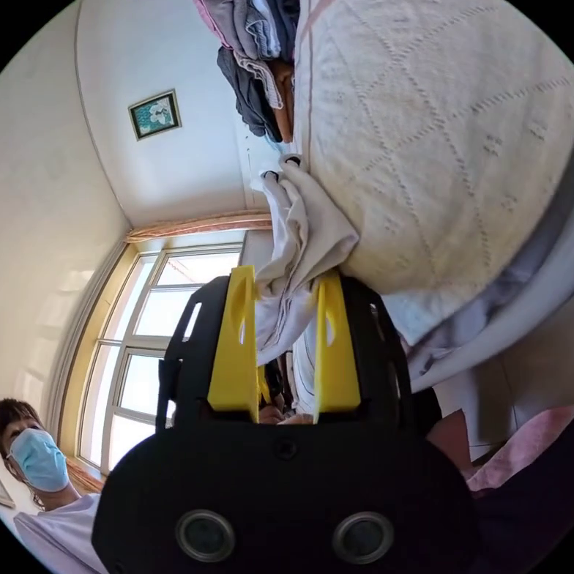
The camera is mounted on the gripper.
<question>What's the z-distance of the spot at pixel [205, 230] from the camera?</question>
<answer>Maybe 228.1 cm.</answer>
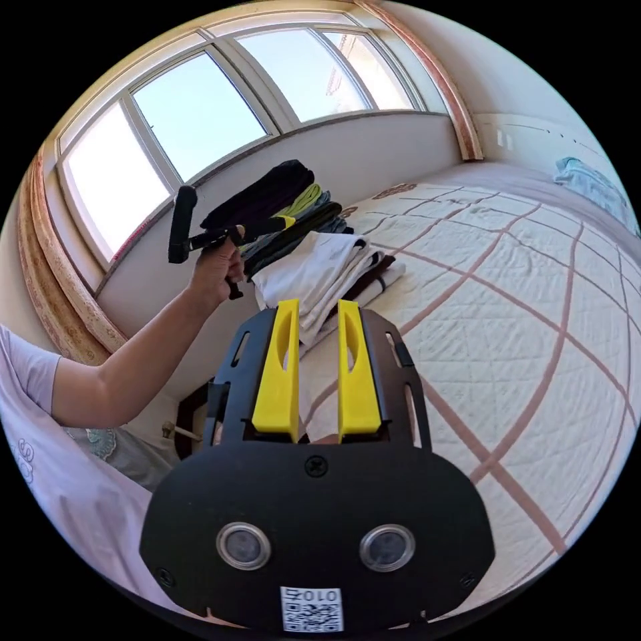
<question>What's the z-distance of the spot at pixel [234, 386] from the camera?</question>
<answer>Maybe 7.1 cm.</answer>
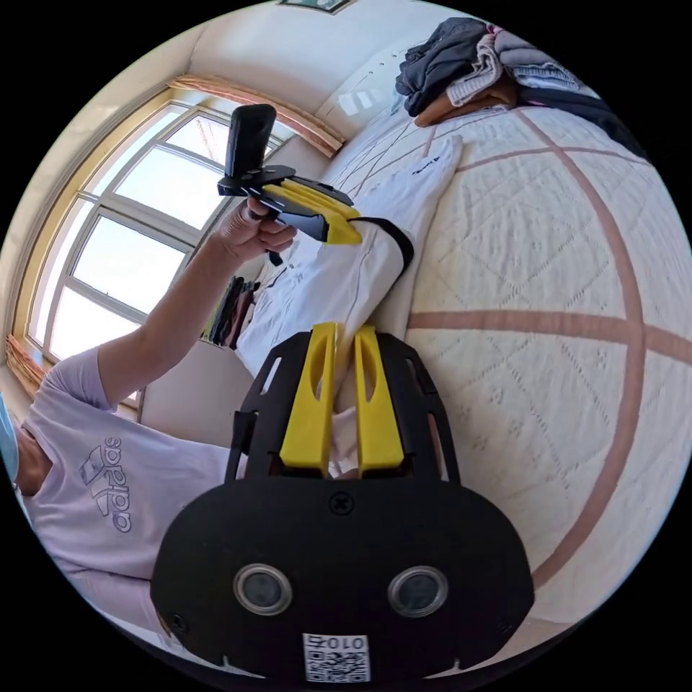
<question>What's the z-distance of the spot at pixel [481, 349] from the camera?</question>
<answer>Maybe 9.8 cm.</answer>
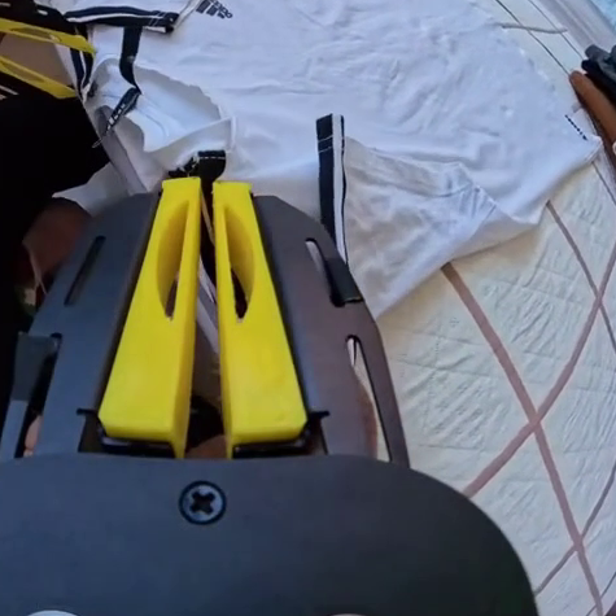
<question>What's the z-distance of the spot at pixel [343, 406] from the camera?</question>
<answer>Maybe 7.3 cm.</answer>
